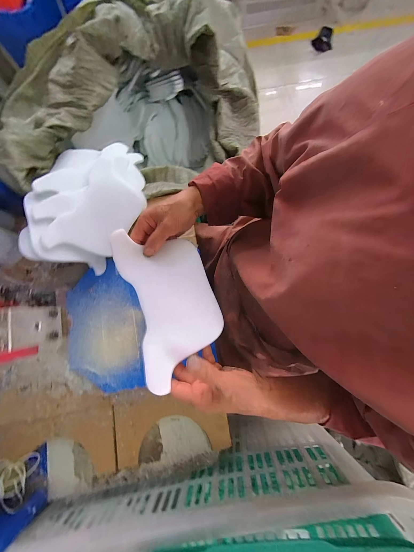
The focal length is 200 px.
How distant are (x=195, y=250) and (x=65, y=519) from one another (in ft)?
2.000

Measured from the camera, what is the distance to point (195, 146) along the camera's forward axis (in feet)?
2.585

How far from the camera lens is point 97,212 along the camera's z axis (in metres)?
0.459

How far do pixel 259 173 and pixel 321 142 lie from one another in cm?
15.3

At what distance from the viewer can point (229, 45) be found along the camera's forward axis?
674mm

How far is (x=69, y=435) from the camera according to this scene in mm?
435

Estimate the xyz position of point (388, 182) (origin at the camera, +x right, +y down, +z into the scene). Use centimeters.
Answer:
(14.9, -7.7, 16.7)

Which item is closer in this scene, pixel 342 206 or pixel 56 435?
pixel 342 206

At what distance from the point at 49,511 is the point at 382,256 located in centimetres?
76.4

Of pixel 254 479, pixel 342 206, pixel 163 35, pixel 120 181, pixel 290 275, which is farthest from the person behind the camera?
pixel 163 35

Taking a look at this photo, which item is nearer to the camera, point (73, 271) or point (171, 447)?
point (171, 447)

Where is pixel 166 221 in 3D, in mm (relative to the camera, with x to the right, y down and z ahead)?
(-63, -86, 318)

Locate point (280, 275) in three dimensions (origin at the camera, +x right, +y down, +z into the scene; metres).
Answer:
(0.095, -0.001, 0.264)

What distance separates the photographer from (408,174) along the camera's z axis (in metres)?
0.157

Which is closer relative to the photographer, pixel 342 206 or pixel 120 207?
pixel 342 206

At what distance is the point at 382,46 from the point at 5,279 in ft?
8.874

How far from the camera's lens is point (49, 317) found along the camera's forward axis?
213 mm

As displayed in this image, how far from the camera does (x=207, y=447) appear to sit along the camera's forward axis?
0.436 meters

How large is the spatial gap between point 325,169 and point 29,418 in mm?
681

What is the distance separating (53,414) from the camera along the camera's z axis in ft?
1.428

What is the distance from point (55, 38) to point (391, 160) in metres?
0.911

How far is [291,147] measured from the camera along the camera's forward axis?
0.843ft

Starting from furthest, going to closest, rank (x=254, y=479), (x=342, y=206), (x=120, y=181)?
1. (x=120, y=181)
2. (x=254, y=479)
3. (x=342, y=206)
